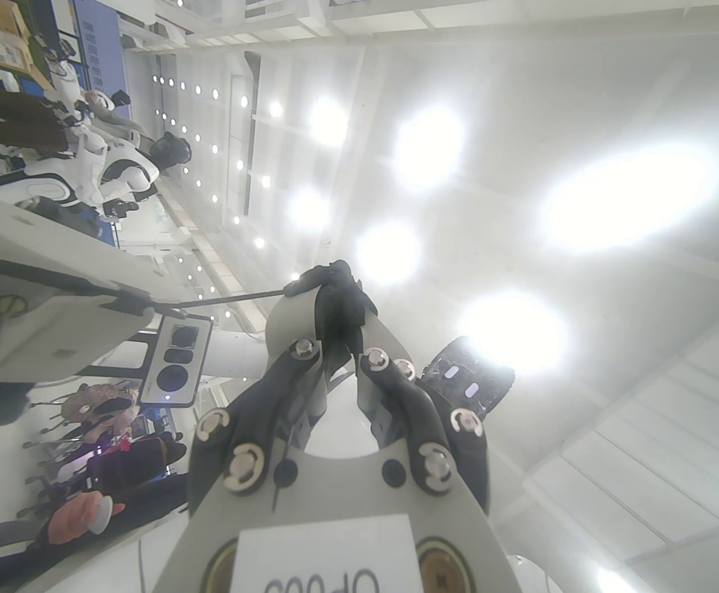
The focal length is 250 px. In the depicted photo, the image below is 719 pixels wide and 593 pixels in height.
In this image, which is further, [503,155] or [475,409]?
[503,155]

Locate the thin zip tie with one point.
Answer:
(226, 299)

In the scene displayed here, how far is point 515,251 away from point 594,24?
103.40 inches

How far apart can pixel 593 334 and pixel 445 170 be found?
3.138 metres

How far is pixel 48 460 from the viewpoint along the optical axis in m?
2.613

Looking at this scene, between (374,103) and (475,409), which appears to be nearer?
(475,409)

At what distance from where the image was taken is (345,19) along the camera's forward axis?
4160 millimetres

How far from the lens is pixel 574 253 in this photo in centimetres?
334.2

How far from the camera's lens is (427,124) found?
12.770ft

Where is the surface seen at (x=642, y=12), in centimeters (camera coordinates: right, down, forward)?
(317.4, -301.8, 267.3)

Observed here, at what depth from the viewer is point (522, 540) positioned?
4.311 m

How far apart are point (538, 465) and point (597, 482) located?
28.91 inches

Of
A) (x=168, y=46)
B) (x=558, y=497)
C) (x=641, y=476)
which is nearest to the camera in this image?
(x=641, y=476)

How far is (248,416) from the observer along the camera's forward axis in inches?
2.80

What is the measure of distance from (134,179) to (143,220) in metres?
6.206

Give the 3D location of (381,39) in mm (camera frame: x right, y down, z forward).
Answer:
(576, -4150, 4074)

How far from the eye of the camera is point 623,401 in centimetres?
359.3

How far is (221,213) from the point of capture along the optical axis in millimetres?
6485
